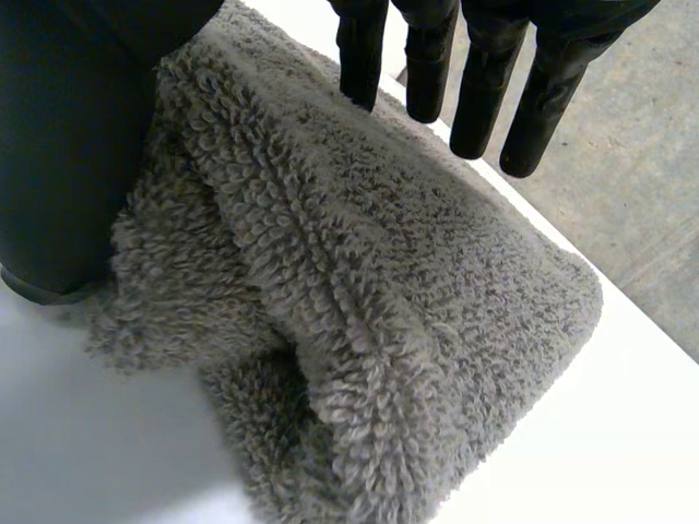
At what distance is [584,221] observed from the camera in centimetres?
64.2

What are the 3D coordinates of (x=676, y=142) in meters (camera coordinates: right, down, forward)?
(0.444, -0.156, 0.571)

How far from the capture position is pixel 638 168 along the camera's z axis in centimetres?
59.9

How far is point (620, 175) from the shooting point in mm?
613

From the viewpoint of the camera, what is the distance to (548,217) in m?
0.677

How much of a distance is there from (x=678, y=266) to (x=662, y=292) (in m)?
0.038

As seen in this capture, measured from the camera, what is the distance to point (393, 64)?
848 mm

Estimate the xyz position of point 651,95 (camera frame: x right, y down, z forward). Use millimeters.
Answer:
(426, -227, 593)

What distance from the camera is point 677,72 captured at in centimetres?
57.4

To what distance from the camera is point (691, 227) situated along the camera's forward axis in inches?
21.90

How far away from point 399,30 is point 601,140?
41.2 cm

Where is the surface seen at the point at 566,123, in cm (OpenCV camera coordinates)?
(34.4, -21.0, 66.5)

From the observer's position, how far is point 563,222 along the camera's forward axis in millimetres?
663

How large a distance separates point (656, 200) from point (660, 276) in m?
0.104

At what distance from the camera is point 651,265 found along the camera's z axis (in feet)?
1.914
